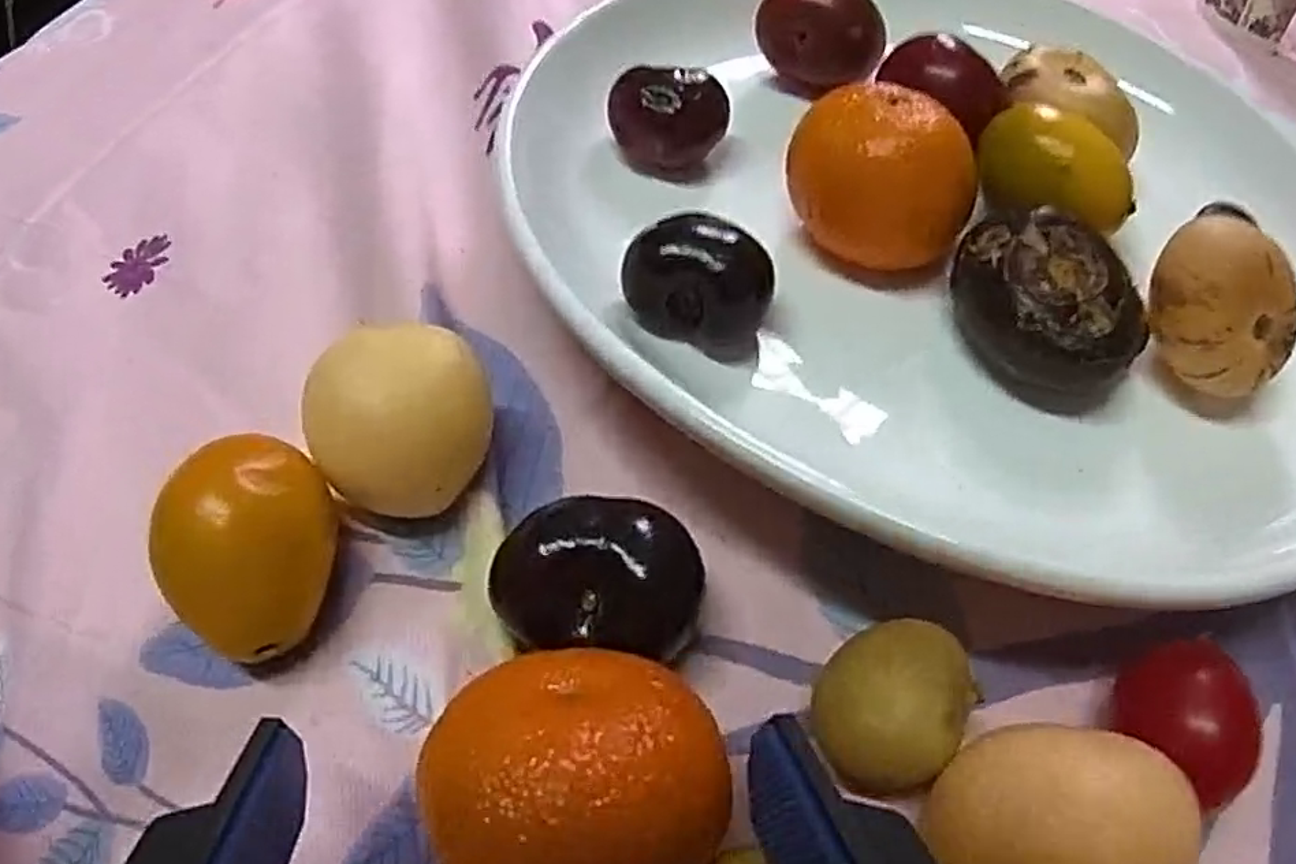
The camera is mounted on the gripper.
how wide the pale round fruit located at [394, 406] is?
Looks like 3.7 cm.
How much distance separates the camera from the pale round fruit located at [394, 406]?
I'd say 15.3 cm.
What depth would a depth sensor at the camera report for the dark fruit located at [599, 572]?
It's about 13.2 cm away.
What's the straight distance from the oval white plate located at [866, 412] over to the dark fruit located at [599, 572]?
About 7.3 cm apart.
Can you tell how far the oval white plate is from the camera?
That's 16.4 cm.
